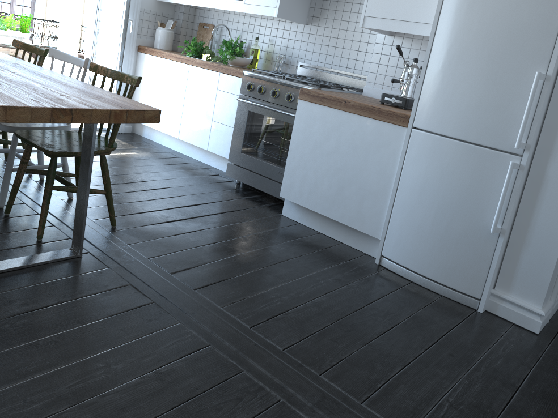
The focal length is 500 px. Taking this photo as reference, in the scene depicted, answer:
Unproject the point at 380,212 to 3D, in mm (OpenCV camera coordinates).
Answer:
(581, 19, 2880)

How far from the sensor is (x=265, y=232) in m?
3.08

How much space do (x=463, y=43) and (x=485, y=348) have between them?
1.44 metres

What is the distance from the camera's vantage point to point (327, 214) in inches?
123

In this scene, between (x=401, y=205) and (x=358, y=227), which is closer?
(x=401, y=205)

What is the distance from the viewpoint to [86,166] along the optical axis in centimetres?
222

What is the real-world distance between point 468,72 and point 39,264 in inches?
86.0

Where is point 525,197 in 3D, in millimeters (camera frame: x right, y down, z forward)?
(1199, -55, 2431)

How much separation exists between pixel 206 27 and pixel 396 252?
3168mm

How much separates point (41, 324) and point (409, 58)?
2.73 metres

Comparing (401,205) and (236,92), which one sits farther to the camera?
(236,92)

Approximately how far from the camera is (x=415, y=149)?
2.67 metres

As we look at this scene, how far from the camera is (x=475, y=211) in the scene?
251 centimetres

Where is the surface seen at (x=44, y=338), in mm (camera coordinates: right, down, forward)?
(-789, 434, 1748)

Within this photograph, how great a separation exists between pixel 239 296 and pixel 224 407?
698 mm

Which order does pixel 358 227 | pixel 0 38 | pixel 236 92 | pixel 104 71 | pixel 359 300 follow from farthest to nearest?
pixel 0 38
pixel 236 92
pixel 358 227
pixel 104 71
pixel 359 300

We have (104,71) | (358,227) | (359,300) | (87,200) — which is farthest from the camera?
(358,227)

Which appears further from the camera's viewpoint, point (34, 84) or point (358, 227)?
point (358, 227)

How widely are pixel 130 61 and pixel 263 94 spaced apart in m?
1.82

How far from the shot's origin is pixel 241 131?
3.76m

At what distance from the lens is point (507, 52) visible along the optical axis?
7.53 feet

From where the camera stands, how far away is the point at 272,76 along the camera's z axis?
11.6 feet

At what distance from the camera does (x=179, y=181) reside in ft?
12.3
